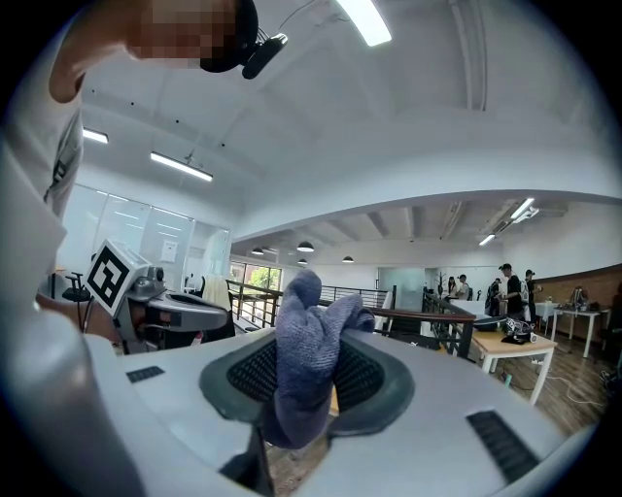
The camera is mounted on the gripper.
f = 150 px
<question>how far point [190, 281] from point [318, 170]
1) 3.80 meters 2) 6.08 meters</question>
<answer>1</answer>
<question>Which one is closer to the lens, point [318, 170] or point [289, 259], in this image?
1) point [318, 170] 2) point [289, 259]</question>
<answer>1</answer>
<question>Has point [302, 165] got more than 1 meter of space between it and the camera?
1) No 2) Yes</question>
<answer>2</answer>
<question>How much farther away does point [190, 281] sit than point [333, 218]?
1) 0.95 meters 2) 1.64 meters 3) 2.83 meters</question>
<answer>1</answer>
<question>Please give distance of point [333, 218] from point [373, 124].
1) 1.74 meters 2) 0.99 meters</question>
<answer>1</answer>
